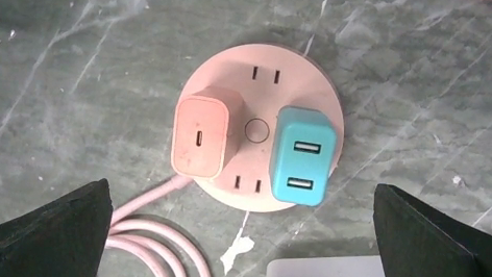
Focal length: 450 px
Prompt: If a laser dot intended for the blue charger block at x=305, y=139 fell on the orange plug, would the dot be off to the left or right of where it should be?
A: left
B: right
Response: A

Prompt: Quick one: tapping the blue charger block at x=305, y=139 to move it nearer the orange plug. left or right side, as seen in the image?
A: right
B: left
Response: A

